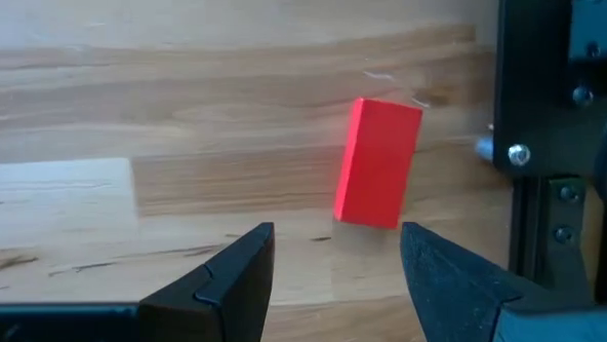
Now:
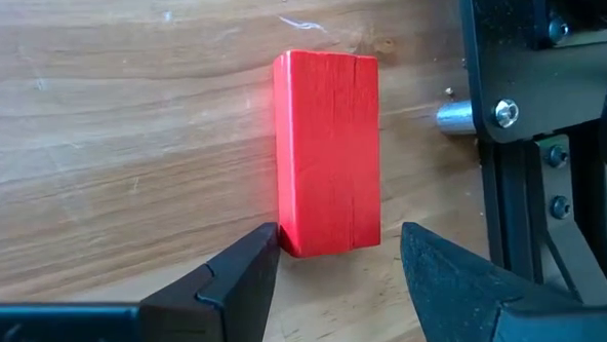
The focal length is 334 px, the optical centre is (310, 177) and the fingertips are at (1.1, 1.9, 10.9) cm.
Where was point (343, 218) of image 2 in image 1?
[375, 206]
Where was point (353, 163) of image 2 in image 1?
[389, 171]
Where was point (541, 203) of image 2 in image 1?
[546, 228]
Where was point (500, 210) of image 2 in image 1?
[520, 226]
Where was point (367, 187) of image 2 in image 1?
[395, 190]
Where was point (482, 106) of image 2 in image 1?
[499, 147]
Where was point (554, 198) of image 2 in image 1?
[559, 226]
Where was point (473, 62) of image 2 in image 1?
[497, 114]
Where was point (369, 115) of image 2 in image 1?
[408, 144]
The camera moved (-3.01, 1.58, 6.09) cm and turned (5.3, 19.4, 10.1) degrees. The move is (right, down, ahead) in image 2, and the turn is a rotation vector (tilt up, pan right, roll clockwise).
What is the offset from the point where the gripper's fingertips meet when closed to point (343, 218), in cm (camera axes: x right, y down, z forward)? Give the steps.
Same point in image 1: (375, 206)
Lens distortion: small
Without the rotation = (375, 206) rotated by (-5.3, -19.4, -10.1) degrees = (268, 235)
Parallax in x = 268 - 343 = -75 px
Pixels from centre = 268 - 310 = -42 px
Depth = (focal length * move right - pixels from centre * move ahead) / parallax = (334 * (-3.01) - (-42) * 6.09) / (-75) = (-1005.34 - (-255.78)) / (-75) = -749.56 / (-75) = 10.0 cm
Right of the camera = (x - centre x) * depth / focal length = (343 - 310) * 10.0 / 334 = 1.0 cm
Down from the camera = (y - centre y) * depth / focal length = (218 - 177) * 10.0 / 334 = 1.2 cm
From the fingertips = (right, down, depth) - fingertips = (1.0, 1.2, 10.0) - (1.1, 1.9, 10.9) = (-0.1, -0.7, -0.9) cm
Would closing now pinch that exact spot? yes
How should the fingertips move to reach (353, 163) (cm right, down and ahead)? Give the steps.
Same point in image 1: (389, 171)
Lens distortion: small
Without the rotation = (389, 171) rotated by (-5.3, -19.4, -10.1) degrees = (275, 198)
Parallax in x = 275 - 353 = -78 px
Pixels from centre = 275 - 310 = -35 px
Depth = (focal length * move right - pixels from centre * move ahead) / parallax = (334 * (-3.01) - (-35) * 6.09) / (-78) = (-1005.34 - (-213.15)) / (-78) = -792.19 / (-78) = 10.2 cm
Right of the camera = (x - centre x) * depth / focal length = (353 - 310) * 10.2 / 334 = 1.3 cm
Down from the camera = (y - centre y) * depth / focal length = (163 - 177) * 10.2 / 334 = -0.4 cm
From the fingertips = (right, down, depth) - fingertips = (1.3, -0.4, 10.2) - (1.1, 1.9, 10.9) = (0.2, -2.3, -0.7) cm
Would closing now pinch that exact spot? no
